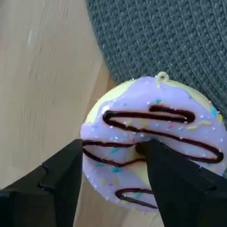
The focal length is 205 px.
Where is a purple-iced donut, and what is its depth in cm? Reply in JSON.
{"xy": [166, 132], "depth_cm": 9.7}
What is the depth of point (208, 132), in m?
0.096
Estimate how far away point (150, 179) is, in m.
0.099
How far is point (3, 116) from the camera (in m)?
0.148
